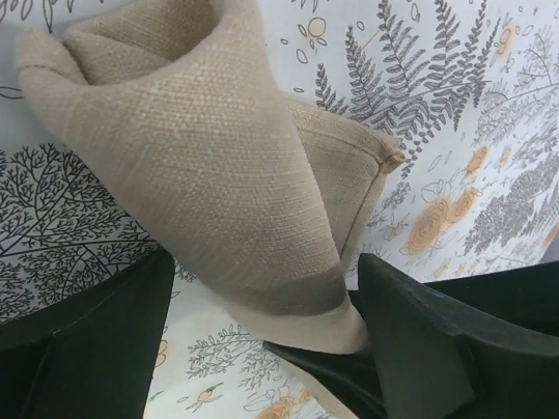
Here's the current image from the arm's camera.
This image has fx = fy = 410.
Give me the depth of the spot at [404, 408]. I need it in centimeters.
Maybe 10.0 centimeters.
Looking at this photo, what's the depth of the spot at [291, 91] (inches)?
Estimated at 5.9 inches.
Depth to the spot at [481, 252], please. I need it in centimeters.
Looks like 39.2 centimeters.
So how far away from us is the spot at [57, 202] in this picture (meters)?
Approximately 0.115 meters.
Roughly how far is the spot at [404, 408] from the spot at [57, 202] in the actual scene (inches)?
It comes to 4.3 inches.
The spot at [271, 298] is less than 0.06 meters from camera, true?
Nope
